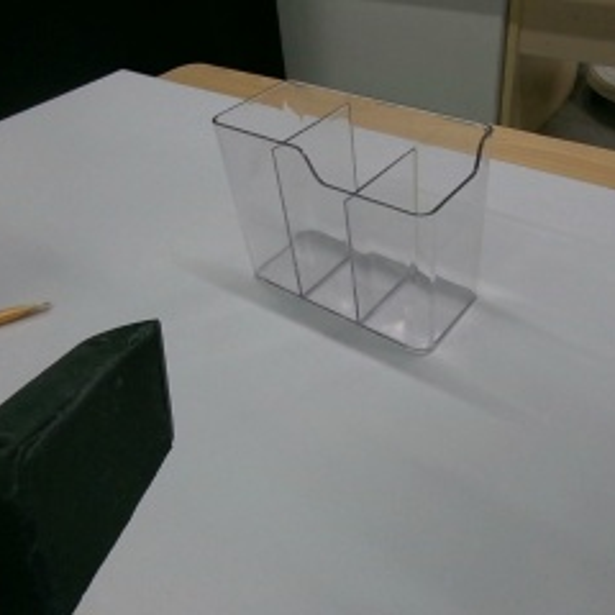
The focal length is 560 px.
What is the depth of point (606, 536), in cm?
21.1
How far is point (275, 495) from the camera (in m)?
0.233
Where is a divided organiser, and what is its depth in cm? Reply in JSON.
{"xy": [329, 237], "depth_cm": 27.1}
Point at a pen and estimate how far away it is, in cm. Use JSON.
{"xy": [3, 316], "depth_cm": 32.4}
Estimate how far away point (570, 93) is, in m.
1.922
